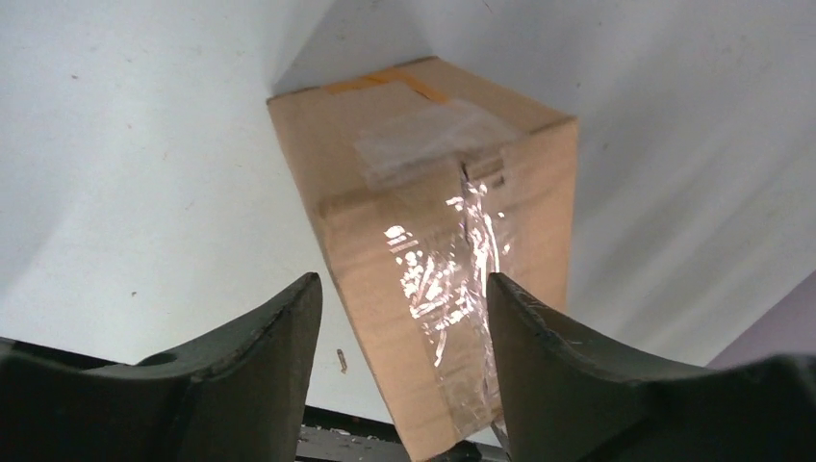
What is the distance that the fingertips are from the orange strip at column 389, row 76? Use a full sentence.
The orange strip at column 389, row 76 lies roughly 11.9 centimeters from the fingertips.

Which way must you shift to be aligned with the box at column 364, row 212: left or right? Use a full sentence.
Relative to the end effector, the box at column 364, row 212 falls on the left.

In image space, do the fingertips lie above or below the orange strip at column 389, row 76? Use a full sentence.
The fingertips appear below the orange strip at column 389, row 76 in the shot.

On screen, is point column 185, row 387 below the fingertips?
Yes.

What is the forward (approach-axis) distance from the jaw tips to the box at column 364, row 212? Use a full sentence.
In the gripper's forward direction, the gap from the tips to the box at column 364, row 212 measures 0.6 centimeters.

